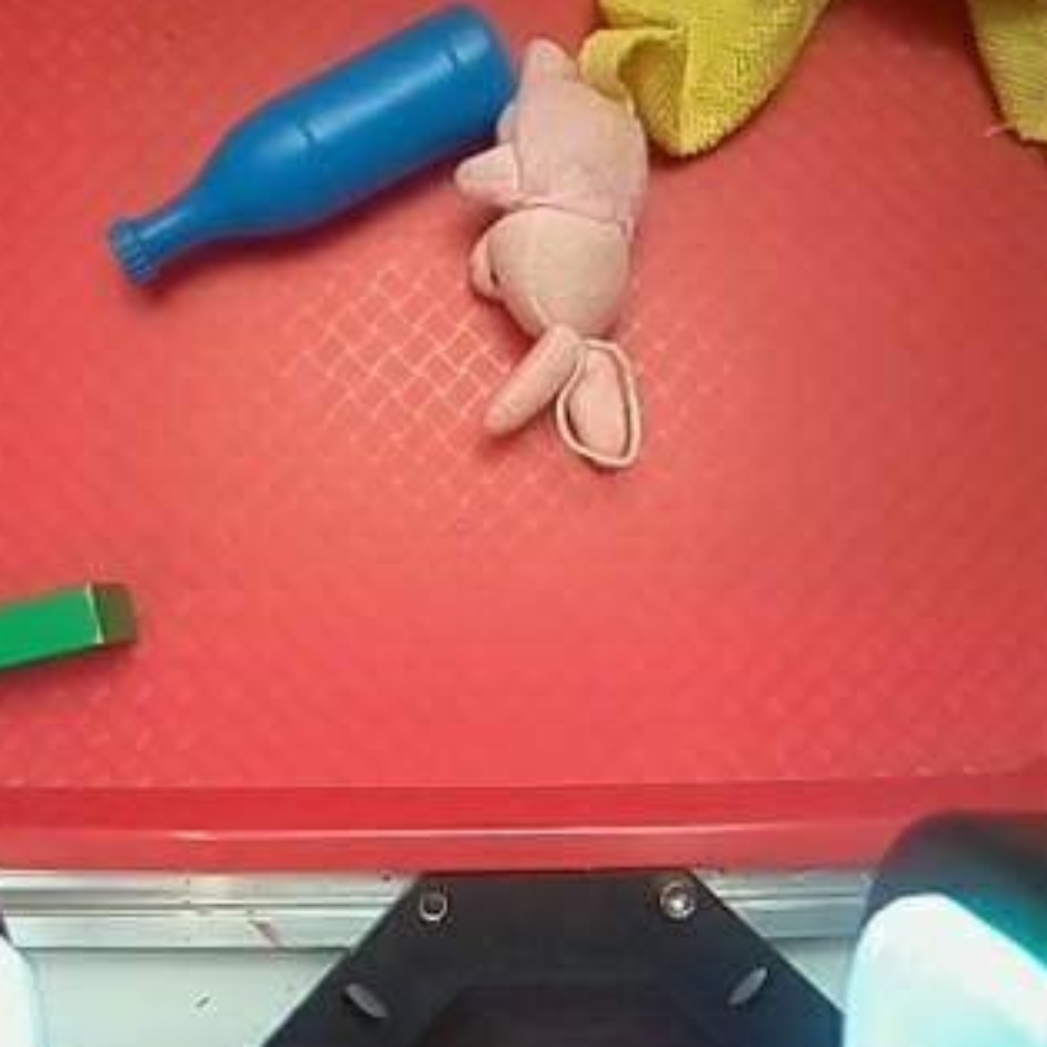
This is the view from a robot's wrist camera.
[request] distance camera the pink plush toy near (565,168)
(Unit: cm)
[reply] Depth: 26.6 cm.
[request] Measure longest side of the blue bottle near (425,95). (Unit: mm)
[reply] Roughly 111 mm.
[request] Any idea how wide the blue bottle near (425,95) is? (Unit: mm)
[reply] Around 31 mm across.
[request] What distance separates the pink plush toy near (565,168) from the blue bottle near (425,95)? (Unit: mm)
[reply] approx 43 mm
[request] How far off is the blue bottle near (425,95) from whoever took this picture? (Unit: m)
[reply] I'd say 0.278 m.
